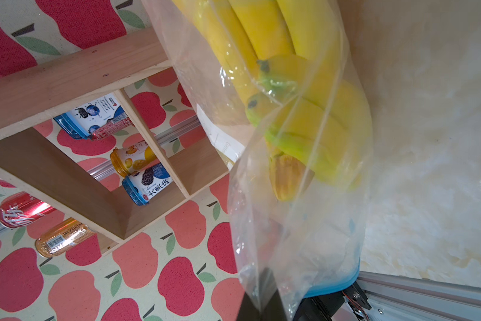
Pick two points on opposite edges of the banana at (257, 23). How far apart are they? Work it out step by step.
Actual size ≈ 2.2 cm
Opposite edges: (244, 29), (281, 13)
Size in the image = √((281 - 244)² + (29 - 13)²) = 40 px
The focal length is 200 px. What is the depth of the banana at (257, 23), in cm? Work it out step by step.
Depth = focal length · actual size / size in the image = 200 · 2.2 / 40 = 11.0 cm
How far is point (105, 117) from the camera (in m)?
0.447
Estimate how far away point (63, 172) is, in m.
0.499
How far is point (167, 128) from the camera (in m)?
0.899
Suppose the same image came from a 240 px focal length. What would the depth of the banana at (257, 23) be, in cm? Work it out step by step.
Depth = focal length · actual size / size in the image = 240 · 2.2 / 40 = 13.2 cm
